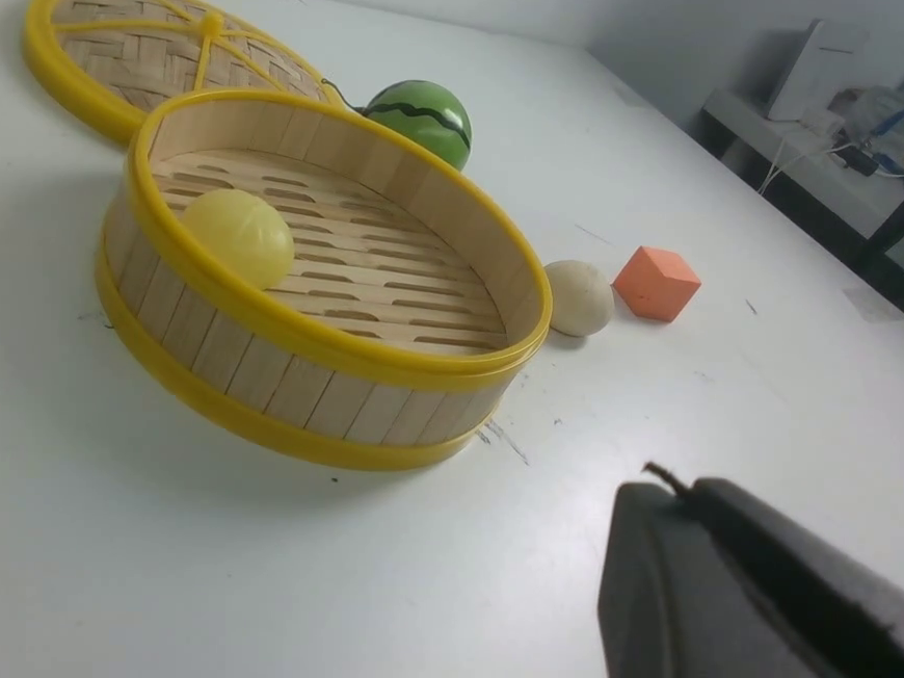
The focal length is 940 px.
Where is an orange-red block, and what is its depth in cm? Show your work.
Position in the image: (657, 284)
Edge pixels: (633, 312), (679, 255)
Apparent span = sqrt((679 - 633)^2 + (312 - 255)^2) = 73 px
Physical span: about 5.3 cm
Depth = focal length * physical span / apparent span = 940 * 5.3 / 73 = 68.2 cm
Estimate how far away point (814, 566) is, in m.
0.096
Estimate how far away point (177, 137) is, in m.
0.504
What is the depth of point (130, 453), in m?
0.381
